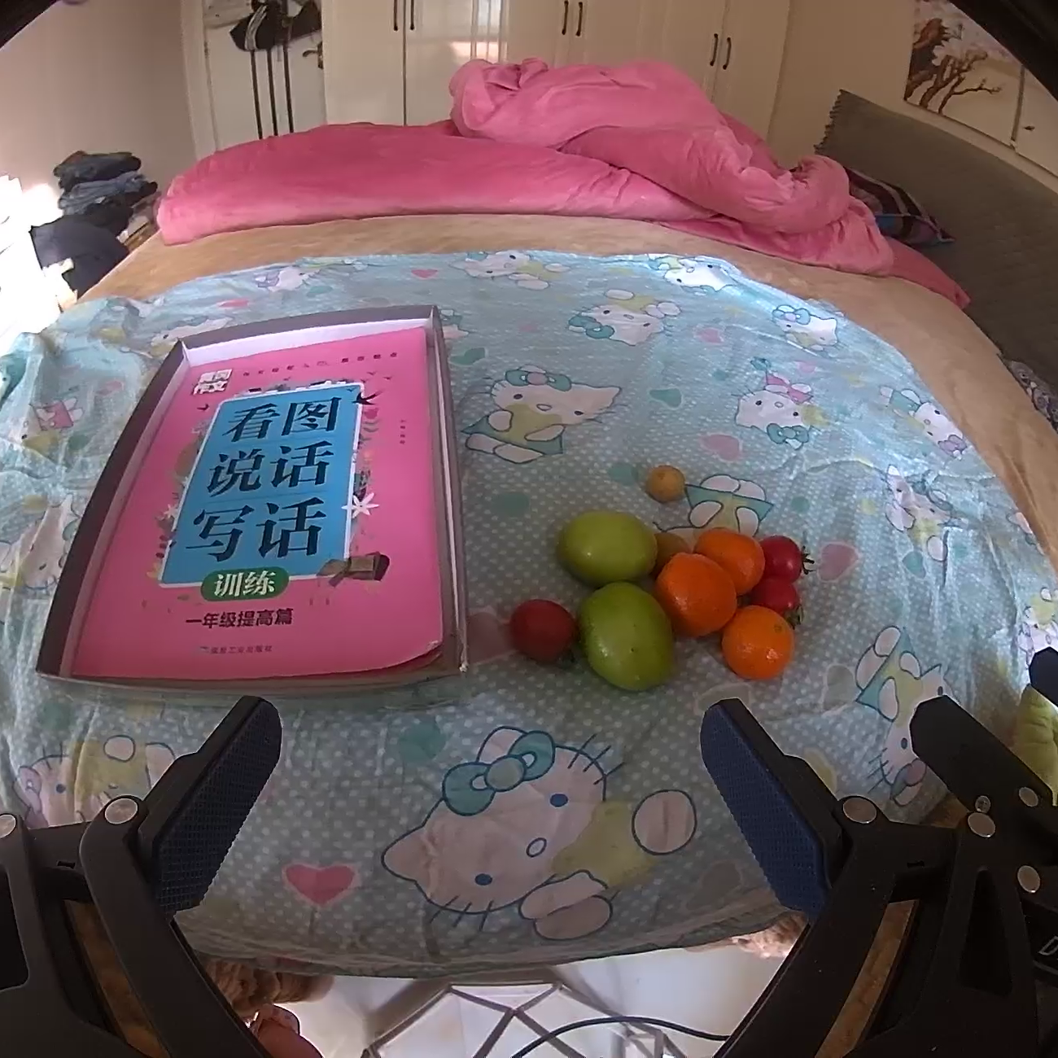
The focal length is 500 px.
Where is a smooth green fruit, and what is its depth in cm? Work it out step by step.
Position in the image: (625, 633)
Edge pixels: (608, 584), (645, 689)
Apparent span = √((645 − 608)² + (689 − 584)²) = 111 px
Actual span ≈ 5.2 cm
Distance from the camera = focal length × actual span ÷ apparent span = 500 × 5.2 ÷ 111 = 23.4 cm
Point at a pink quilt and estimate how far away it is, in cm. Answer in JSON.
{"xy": [634, 141], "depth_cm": 58.5}
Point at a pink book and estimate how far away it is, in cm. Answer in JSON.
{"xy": [268, 531], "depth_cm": 26.1}
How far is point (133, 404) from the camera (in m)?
0.315
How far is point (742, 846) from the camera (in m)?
0.184
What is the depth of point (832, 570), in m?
0.270
